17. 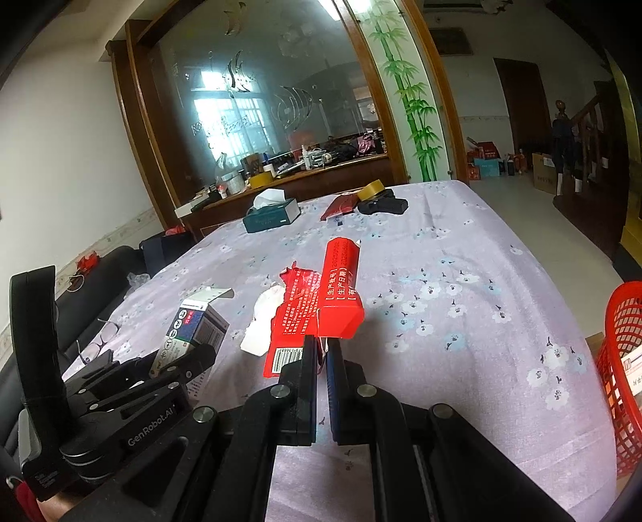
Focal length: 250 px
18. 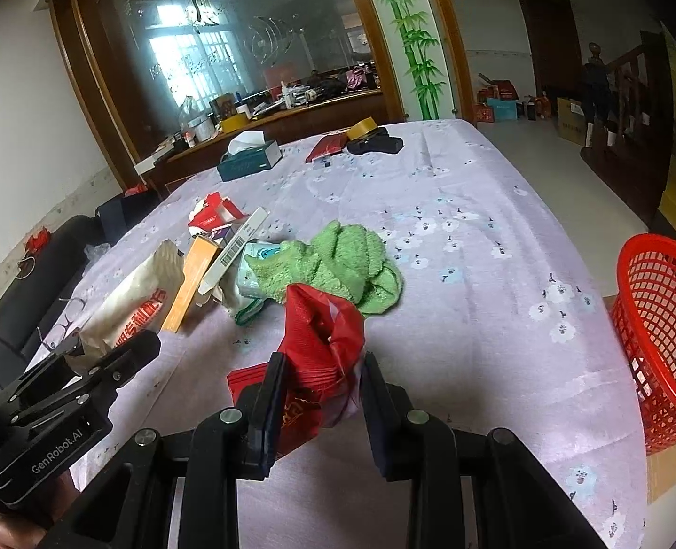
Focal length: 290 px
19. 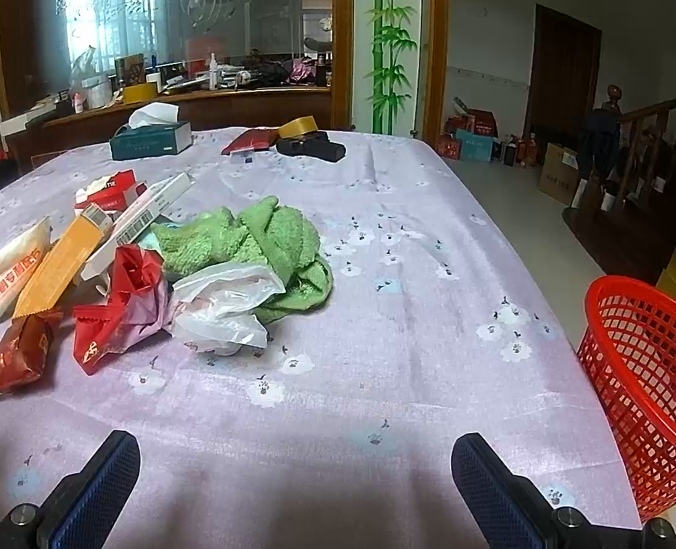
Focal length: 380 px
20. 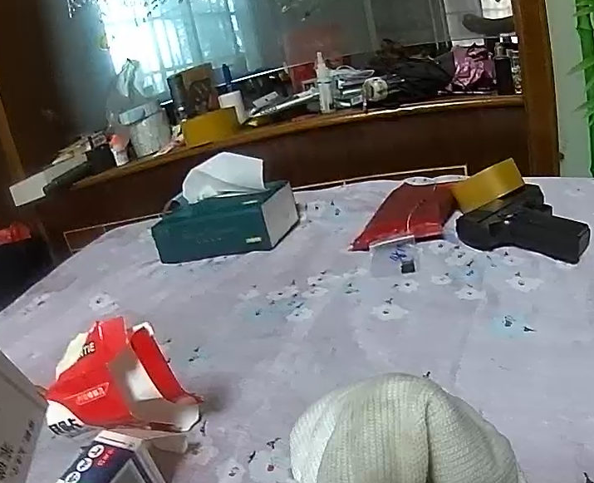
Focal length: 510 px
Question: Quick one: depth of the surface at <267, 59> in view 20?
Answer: 1024 mm

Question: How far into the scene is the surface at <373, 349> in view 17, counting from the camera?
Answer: 216 mm

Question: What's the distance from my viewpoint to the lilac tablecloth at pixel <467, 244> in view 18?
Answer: 263 mm

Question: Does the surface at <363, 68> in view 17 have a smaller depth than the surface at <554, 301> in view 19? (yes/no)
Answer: Yes

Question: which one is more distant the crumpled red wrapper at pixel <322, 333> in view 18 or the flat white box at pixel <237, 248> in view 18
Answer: The flat white box

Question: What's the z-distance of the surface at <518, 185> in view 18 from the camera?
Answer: 318 mm

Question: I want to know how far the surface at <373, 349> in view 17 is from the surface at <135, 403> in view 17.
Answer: 193 mm

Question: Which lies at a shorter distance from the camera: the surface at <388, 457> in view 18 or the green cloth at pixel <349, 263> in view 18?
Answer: The surface at <388, 457> in view 18

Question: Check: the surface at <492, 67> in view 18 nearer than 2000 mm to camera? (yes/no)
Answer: No

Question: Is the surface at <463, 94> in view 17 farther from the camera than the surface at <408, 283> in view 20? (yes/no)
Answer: Yes

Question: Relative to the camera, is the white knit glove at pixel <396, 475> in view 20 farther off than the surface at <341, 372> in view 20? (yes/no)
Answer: No

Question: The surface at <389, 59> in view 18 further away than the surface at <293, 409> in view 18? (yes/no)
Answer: Yes

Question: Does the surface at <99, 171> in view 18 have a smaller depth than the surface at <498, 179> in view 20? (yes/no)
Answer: No

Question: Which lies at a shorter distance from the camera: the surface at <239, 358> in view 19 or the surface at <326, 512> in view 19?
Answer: The surface at <326, 512> in view 19

